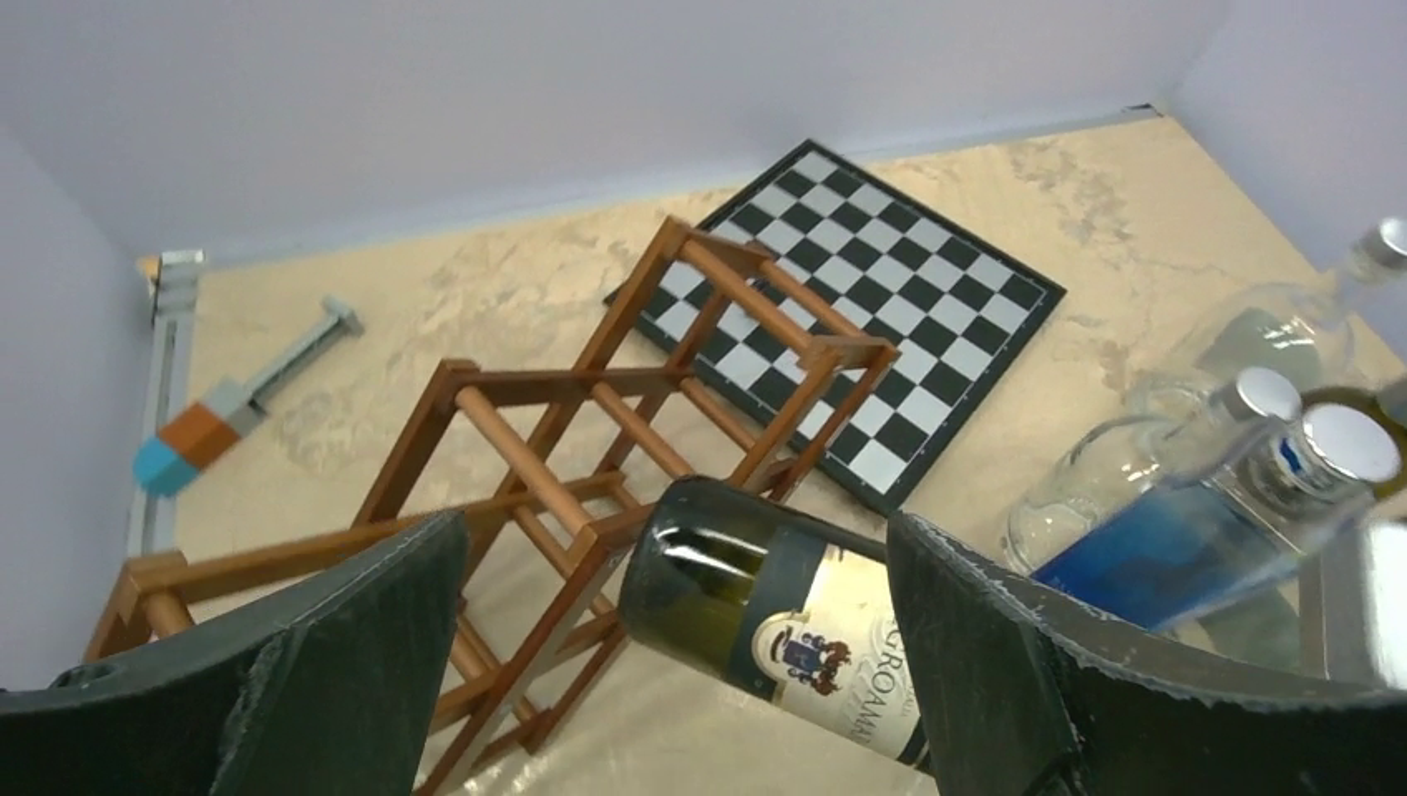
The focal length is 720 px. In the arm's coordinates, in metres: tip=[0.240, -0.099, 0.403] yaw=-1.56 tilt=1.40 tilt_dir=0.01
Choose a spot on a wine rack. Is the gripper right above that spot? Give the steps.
Wine rack: pixel (550, 481)
Spot straight below the gripper: (670, 749)
Error right in the image ~ -0.058 m
Error up in the image ~ 0.085 m
Image right, in the arm's axes = (cos(yaw), sin(yaw)) = (cos(-1.56), sin(-1.56)) = (0.011, -1.000)
Image up, in the arm's axes = (-sin(yaw), cos(yaw)) = (1.000, 0.011)
Move = error right * image right + error up * image up = -0.058 * (0.011, -1.000) + 0.085 * (1.000, 0.011) = (0.084, 0.059) m
Goal = tip + move = (0.240, -0.099) + (0.084, 0.059) = (0.324, -0.040) m
Distance to move = sqrt(0.084**2 + 0.059**2) = 0.103 m
Lined up (within 0.02 m)? 0.103 >= 0.02, so no
